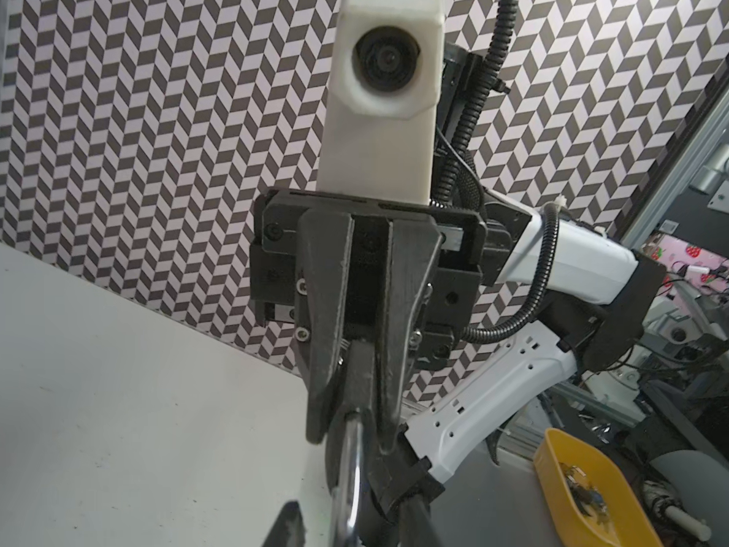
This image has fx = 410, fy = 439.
<question>Depth estimate for the surface at x=2, y=9, please. Use meters.</question>
<answer>0.598 m</answer>
<question>Estimate, in the real 3D scene, the distance from the surface at x=2, y=9 to the surface at x=633, y=186. Use meters.</question>
<answer>0.981 m</answer>
<question>I'm trying to figure out how much farther back the surface at x=618, y=423 is than the surface at x=213, y=179. Any idea? Use meters.</question>
<answer>0.511 m</answer>
<question>Is the surface at x=419, y=131 less than 0.085 m from the camera? Yes or no?</question>
<answer>no</answer>
